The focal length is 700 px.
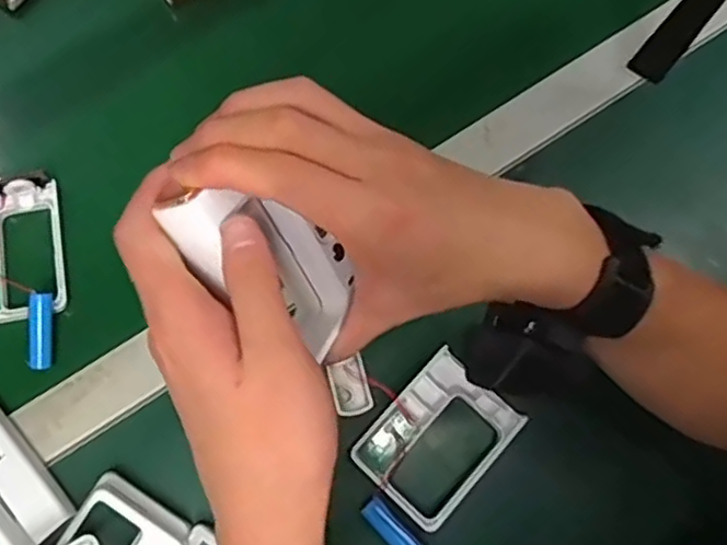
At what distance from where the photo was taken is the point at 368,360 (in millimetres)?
457

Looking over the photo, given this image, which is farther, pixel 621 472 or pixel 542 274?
pixel 621 472

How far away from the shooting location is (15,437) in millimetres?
416

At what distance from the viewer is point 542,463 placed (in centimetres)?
47.6

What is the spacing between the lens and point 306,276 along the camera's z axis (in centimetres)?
31.0

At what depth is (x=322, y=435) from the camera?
0.810 feet

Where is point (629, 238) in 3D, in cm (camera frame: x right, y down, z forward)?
(11.8, -1.6, 33.0)

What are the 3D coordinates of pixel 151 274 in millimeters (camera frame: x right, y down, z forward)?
(-77, 1, 245)

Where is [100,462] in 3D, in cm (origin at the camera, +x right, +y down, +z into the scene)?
(-16.6, 12.0, 42.6)

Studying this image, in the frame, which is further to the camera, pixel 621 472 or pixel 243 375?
pixel 621 472

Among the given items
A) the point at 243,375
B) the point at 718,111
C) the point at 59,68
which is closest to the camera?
the point at 243,375

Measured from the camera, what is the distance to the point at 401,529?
0.429 meters

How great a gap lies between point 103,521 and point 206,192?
252mm

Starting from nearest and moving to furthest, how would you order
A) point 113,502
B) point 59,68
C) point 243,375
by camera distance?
point 243,375
point 113,502
point 59,68

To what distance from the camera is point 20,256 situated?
0.450m

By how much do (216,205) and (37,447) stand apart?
0.268m

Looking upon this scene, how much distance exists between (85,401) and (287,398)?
247 millimetres

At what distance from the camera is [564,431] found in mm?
472

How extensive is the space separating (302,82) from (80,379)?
26.9cm

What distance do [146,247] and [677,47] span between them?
0.401 metres

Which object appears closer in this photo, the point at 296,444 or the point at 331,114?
the point at 296,444

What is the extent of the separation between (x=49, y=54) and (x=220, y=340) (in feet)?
1.276

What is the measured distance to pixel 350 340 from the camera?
301mm
